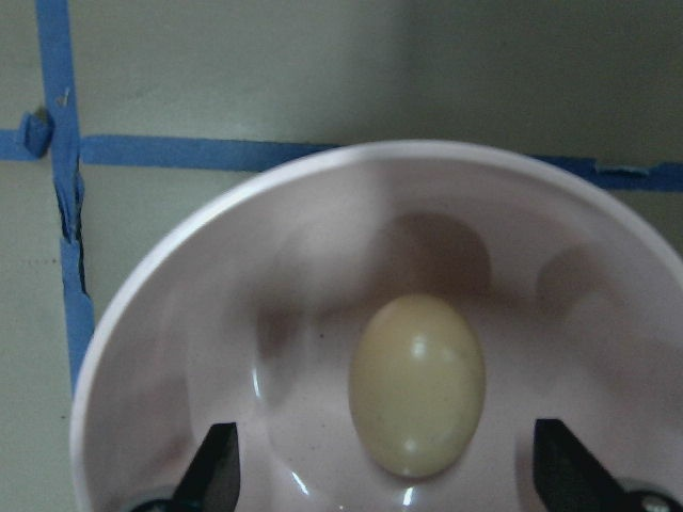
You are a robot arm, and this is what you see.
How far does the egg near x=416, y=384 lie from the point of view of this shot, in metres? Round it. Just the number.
0.14

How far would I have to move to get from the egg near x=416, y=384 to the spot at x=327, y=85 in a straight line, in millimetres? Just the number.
96

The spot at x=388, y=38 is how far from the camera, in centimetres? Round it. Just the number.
15

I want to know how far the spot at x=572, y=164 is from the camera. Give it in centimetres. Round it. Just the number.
17

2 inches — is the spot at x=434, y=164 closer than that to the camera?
no

